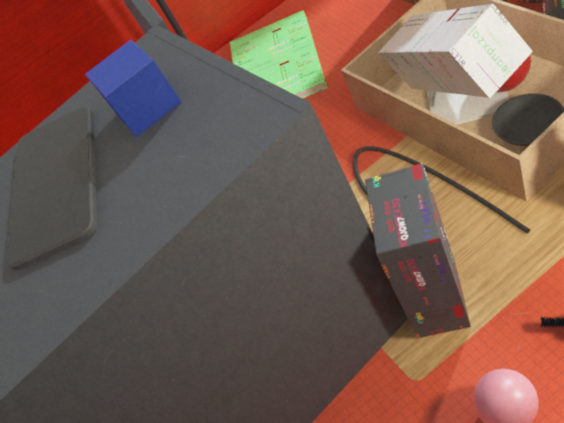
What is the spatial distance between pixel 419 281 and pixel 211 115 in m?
0.25

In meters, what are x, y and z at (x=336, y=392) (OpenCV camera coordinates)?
(0.058, 0.192, 0.696)

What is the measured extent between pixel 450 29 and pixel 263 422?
46.5cm

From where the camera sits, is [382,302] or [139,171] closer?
[139,171]

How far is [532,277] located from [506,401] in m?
0.17

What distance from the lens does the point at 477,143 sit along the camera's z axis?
2.452 feet

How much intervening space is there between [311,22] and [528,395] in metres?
0.75

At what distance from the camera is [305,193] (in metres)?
0.52

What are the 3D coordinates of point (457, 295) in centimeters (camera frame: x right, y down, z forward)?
(17.2, 8.2, 64.0)

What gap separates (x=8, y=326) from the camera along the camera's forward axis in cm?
46.7

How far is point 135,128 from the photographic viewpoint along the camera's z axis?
0.54 metres

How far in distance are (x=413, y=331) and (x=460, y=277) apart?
0.08 m

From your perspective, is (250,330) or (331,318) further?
(331,318)

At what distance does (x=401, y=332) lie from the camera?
0.72 meters

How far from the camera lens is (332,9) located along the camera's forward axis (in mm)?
1127

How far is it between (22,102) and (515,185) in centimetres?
77.0

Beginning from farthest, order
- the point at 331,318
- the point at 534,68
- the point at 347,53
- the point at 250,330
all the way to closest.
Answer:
1. the point at 347,53
2. the point at 534,68
3. the point at 331,318
4. the point at 250,330

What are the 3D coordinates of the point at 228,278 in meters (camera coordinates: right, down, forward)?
(-0.042, 0.052, 0.512)

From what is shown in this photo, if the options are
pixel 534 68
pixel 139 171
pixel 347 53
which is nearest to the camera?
pixel 139 171

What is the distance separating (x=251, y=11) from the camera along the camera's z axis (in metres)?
1.18

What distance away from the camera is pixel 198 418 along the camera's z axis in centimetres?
56.7

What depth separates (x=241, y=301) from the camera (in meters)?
0.54
